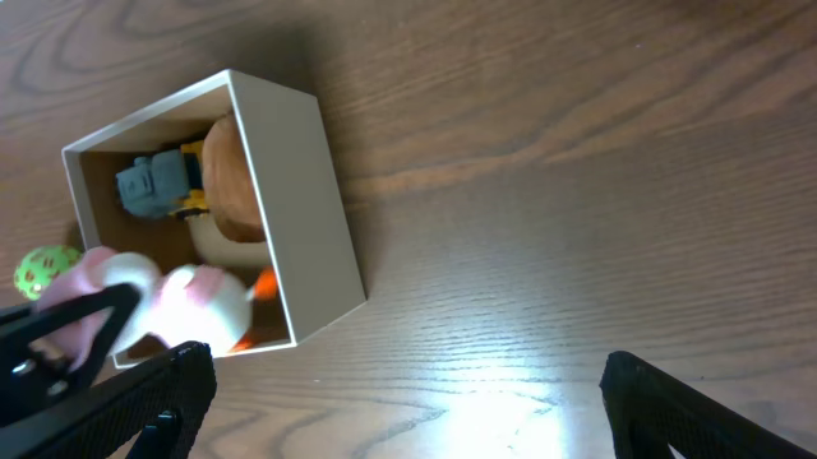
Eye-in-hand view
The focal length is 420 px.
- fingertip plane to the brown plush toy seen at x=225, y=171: 21.8 cm.
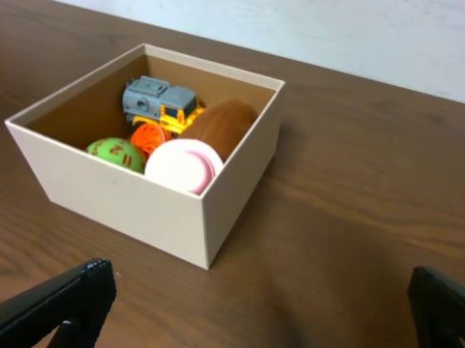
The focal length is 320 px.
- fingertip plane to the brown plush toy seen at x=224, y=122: 22.5 cm.
